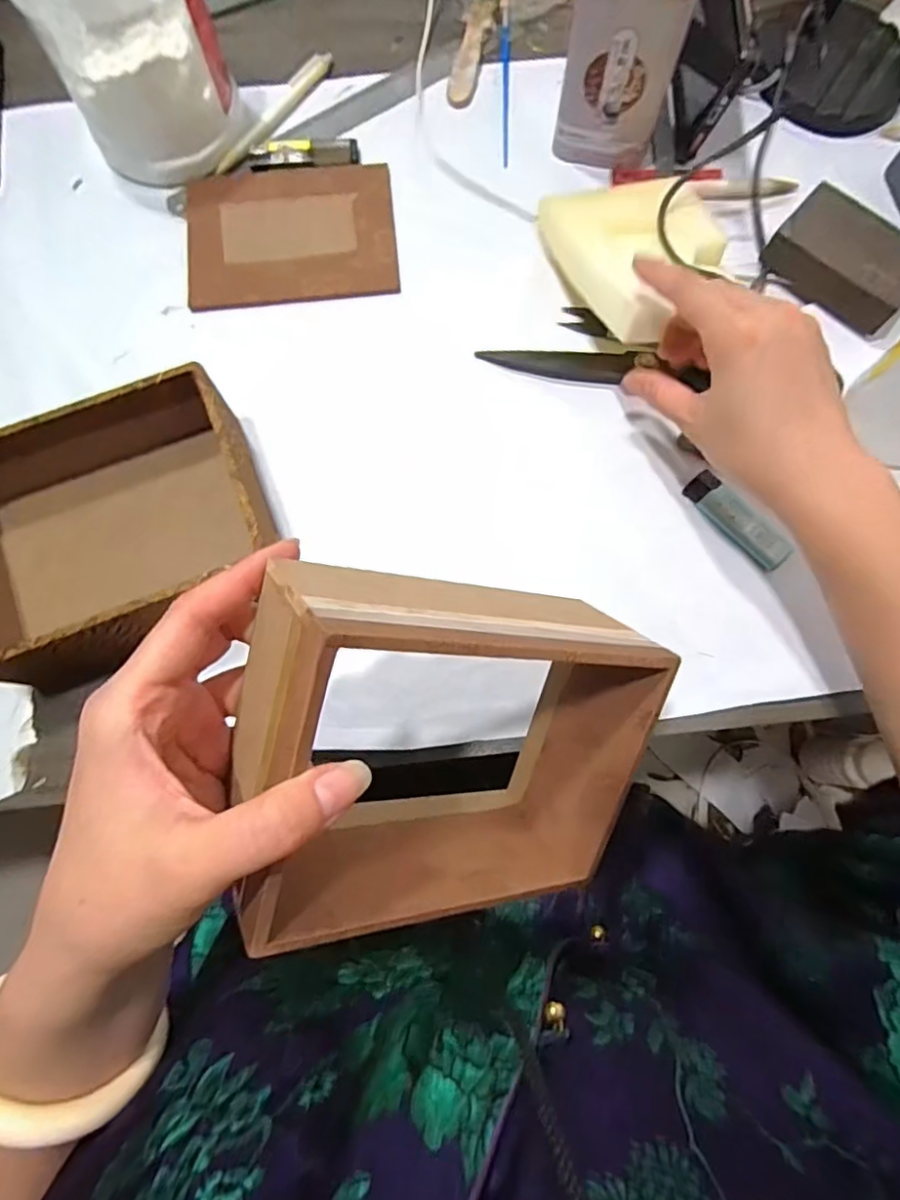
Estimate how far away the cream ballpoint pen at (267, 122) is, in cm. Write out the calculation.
Edge pixels: (330, 53), (217, 175)
True span across the view ≈ 13.3 cm
Span in pixels = √((330 - 217)² + (175 - 53)²) = 166 px
Focal length ≈ 600 px
Depth = focal length · true span / span in pixels = 600 · 13.3 / 166 = 48.1 cm
